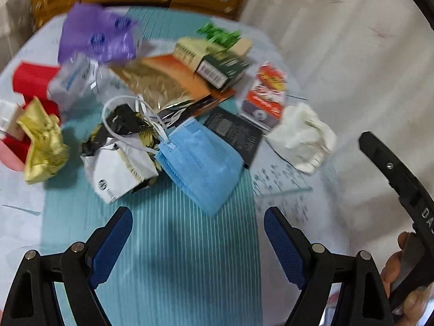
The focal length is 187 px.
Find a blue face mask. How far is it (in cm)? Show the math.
Pixel: (200, 164)
Opposite edges: (179, 188), (223, 140)
Span in the image = sqrt((223 - 179)**2 + (188 - 140)**2) = 65 px
Physical span ~ 5.9 cm
Distance from the camera = focal length * physical span / span in the image = 187 * 5.9 / 65 = 17.0 cm
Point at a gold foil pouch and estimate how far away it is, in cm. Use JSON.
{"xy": [155, 85], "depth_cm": 18.3}
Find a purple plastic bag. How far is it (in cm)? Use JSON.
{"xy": [97, 35], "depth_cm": 21.2}
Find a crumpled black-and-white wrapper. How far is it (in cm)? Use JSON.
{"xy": [120, 164], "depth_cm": 12.7}
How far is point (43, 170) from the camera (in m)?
0.115
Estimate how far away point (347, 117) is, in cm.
27.7
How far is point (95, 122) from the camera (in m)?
0.184
